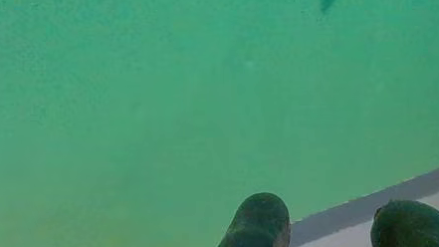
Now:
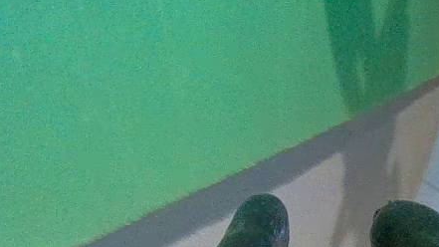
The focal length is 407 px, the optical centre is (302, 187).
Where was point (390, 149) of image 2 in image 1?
out of view
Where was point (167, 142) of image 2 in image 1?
[346, 152]
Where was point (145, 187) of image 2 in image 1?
[316, 192]
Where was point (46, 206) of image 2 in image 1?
hidden
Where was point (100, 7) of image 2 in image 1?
[325, 22]
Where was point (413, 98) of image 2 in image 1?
out of view
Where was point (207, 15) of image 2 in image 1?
[414, 30]
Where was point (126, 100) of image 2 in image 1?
[323, 110]
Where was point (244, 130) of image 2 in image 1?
[414, 144]
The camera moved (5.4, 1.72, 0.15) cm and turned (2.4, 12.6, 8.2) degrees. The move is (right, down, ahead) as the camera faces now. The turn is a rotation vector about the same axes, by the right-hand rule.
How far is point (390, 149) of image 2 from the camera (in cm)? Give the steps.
Match in image 1: out of view, so can't triangulate
Estimated depth: about 52.1 cm
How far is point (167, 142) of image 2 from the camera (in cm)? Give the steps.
Match in image 1: (346, 152)
Lens distortion: small
Corrected for the turn = (346, 152) rotated by (-2.4, -12.6, -8.2) degrees = (252, 170)
Parallax in x = 252 - 167 = 85 px
Pixels from centre = 252 - 302 = -50 px
Depth = (focal length * move right - pixels from centre * move ahead) / parallax = (407 * 5.4 - (-50) * 0.15) / 85 = (2197.8 - (-7.5)) / 85 = 2205.3 / 85 = 25.9 cm
